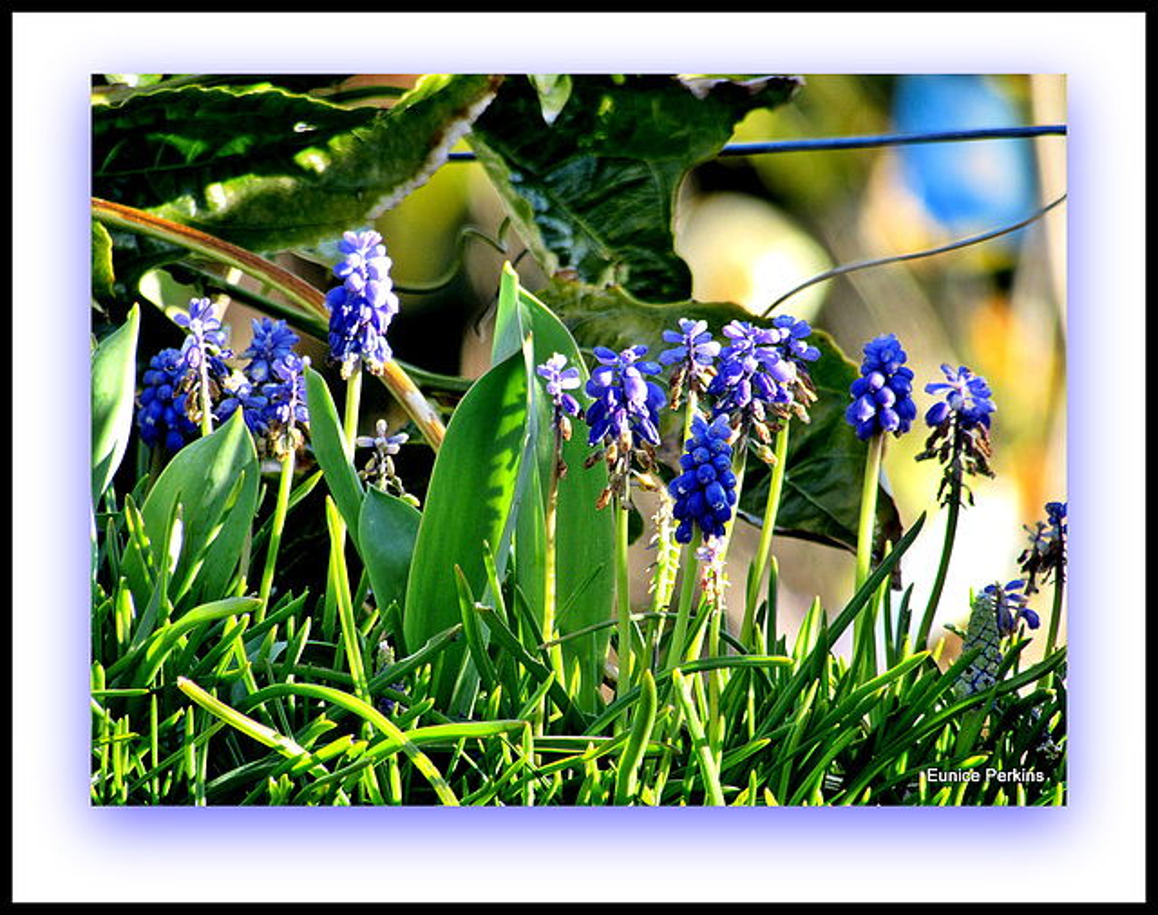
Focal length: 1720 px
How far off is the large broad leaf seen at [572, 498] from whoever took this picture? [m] That's 0.476 metres.
